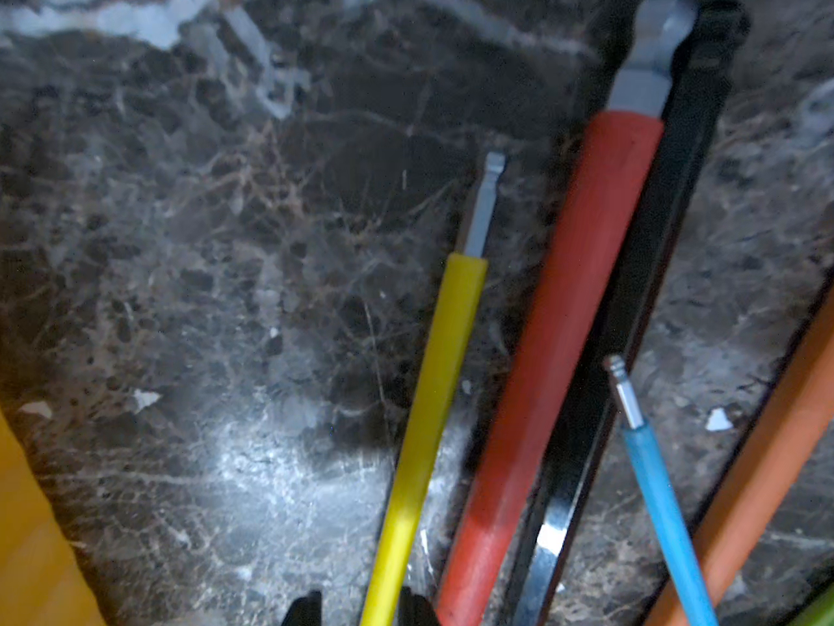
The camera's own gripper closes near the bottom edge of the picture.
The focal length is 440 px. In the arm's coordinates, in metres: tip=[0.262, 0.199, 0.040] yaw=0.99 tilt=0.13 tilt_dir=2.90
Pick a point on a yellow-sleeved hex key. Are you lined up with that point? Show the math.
Yellow-sleeved hex key: at (419, 447)
Going straight down, the gripper lands at: (361, 510)
Offset right in the picture ≈ 0.014 m
Offset up in the picture ≈ 0.024 m
Picture right, in the arm's axes = (cos(yaw), sin(yaw)) = (cos(0.99), sin(0.99)) = (0.549, 0.836)
Picture up, in the arm's axes = (-sin(yaw), cos(yaw)) = (-0.836, 0.549)
Move = offset right × picture right + offset up × picture up = 0.014 × (0.549, 0.836) + 0.024 × (-0.836, 0.549) = (-0.012, 0.025) m
Target = tip + move = (0.262, 0.199) + (-0.012, 0.025) = (0.250, 0.224) m
Distance to move = √((-0.012)² + 0.025²) = 0.028 m
Lined up (within 0.02 m)? 0.028 ≥ 0.02, so no
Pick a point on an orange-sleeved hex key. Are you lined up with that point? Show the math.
Orange-sleeved hex key: at (789, 435)
Going straight down, the gripper lands at: (361, 510)
Offset right in the picture ≈ 0.103 m
Offset up in the picture ≈ 0.029 m
Picture right, in the arm's axes = (cos(yaw), sin(yaw)) = (cos(0.99), sin(0.99)) = (0.549, 0.836)
Picture up, in the arm's axes = (-sin(yaw), cos(yaw)) = (-0.836, 0.549)
Move = offset right × picture right + offset up × picture up = 0.103 × (0.549, 0.836) + 0.029 × (-0.836, 0.549) = (0.032, 0.102) m
Target = tip + move = (0.262, 0.199) + (0.032, 0.102) = (0.294, 0.301) m
Distance to move = √(0.032² + 0.102²) = 0.107 m
Lined up (within 0.02 m)? 0.107 ≥ 0.02, so no
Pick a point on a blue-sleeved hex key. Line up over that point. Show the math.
Blue-sleeved hex key: at (675, 522)
Going straight down, the gripper lands at: (361, 510)
Offset right in the picture ≈ 0.076 m
Offset up in the picture ≈ 0.009 m (as if seen from straight overhead; perspective puts the point's pixel below the landing spot)
Picture right, in the arm's axes = (cos(yaw), sin(yaw)) = (cos(0.99), sin(0.99)) = (0.549, 0.836)
Picture up, in the arm's axes = (-sin(yaw), cos(yaw)) = (-0.836, 0.549)
Move = offset right × picture right + offset up × picture up = 0.076 × (0.549, 0.836) + 0.009 × (-0.836, 0.549) = (0.034, 0.068) m
Target = tip + move = (0.262, 0.199) + (0.034, 0.068) = (0.296, 0.267) m
Distance to move = √(0.034² + 0.068²) = 0.076 m
Already lined up (within 0.02 m)? 0.076 ≥ 0.02, so no
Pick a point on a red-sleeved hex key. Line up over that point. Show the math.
Red-sleeved hex key: at (546, 366)
Going straight down, the gripper lands at: (361, 510)
Offset right in the picture ≈ 0.042 m
Offset up in the picture ≈ 0.045 m
Picture right, in the arm's axes = (cos(yaw), sin(yaw)) = (cos(0.99), sin(0.99)) = (0.549, 0.836)
Picture up, in the arm's axes = (-sin(yaw), cos(yaw)) = (-0.836, 0.549)
Move = offset right × picture right + offset up × picture up = 0.042 × (0.549, 0.836) + 0.045 × (-0.836, 0.549) = (-0.015, 0.060) m
Target = tip + move = (0.262, 0.199) + (-0.015, 0.060) = (0.247, 0.259) m
Distance to move = √((-0.015)² + 0.060²) = 0.062 m
Already lined up (within 0.02 m)? 0.062 ≥ 0.02, so no
